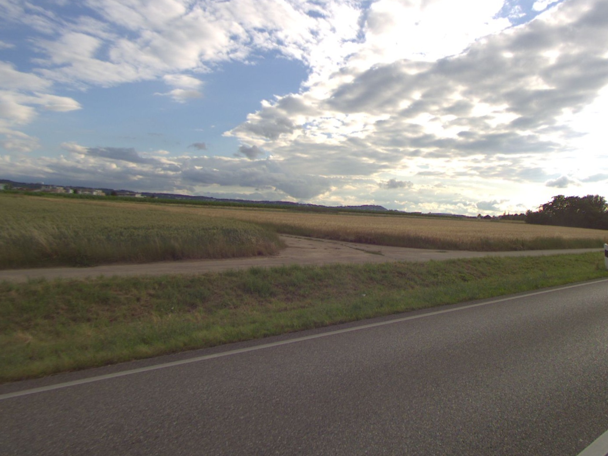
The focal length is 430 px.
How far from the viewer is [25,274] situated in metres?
10.4

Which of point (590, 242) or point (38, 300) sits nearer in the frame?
point (38, 300)

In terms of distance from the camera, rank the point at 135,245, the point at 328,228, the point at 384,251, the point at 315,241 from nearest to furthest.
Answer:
the point at 135,245
the point at 384,251
the point at 315,241
the point at 328,228

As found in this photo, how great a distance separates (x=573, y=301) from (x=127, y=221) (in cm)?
1547

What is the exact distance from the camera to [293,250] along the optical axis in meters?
18.3

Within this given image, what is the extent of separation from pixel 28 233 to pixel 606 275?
17.5m

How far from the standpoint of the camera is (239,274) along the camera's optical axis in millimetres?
10870

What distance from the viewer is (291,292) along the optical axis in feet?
34.6

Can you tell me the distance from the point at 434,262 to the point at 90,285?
429 inches

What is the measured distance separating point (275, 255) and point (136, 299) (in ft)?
26.0

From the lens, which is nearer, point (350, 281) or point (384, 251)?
point (350, 281)

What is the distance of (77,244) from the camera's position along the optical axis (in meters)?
12.3

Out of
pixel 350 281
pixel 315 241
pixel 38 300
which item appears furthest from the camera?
pixel 315 241

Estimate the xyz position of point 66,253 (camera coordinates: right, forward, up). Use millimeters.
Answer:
(-6327, 12121, -664)

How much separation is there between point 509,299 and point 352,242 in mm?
15816

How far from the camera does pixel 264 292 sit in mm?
10180

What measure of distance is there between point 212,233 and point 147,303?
24.6 feet

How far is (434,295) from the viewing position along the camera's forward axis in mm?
8481

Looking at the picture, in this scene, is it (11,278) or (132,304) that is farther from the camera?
(11,278)

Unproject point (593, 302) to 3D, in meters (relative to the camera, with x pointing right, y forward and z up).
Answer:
(5.94, 8.45, -1.48)

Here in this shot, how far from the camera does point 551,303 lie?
8290mm

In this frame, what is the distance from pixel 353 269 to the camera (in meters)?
12.8

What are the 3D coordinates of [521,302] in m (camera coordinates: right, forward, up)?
(4.41, 8.43, -1.45)
